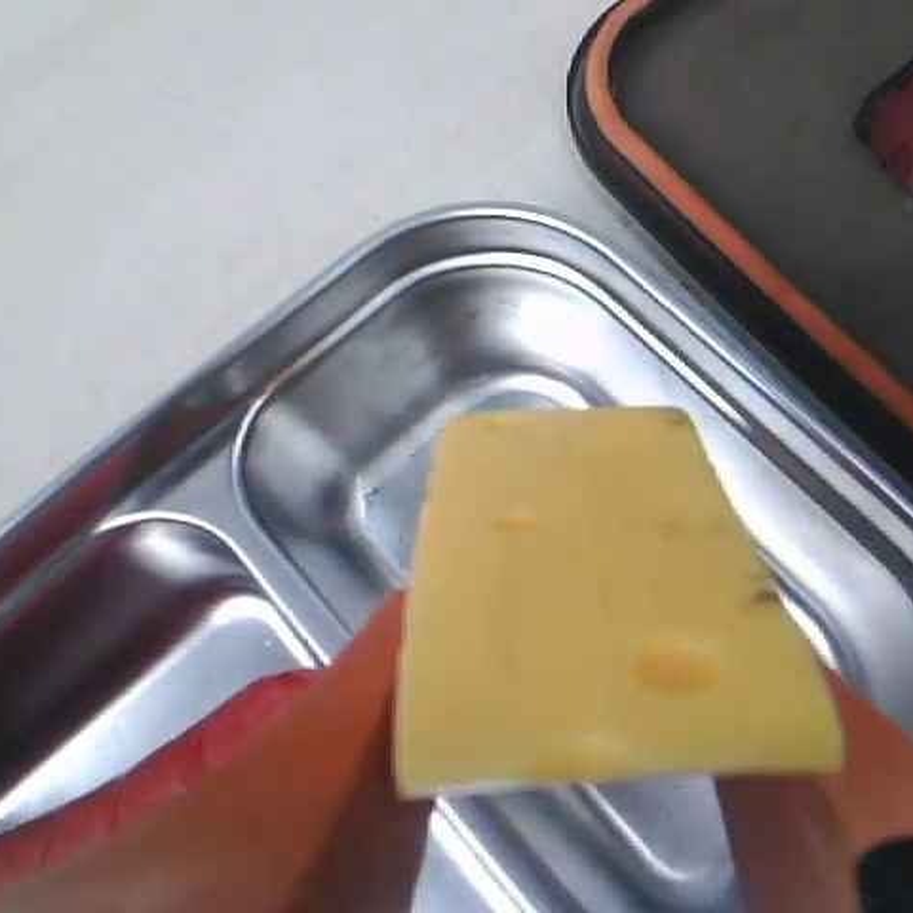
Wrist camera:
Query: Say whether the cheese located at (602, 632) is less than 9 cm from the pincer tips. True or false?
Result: True
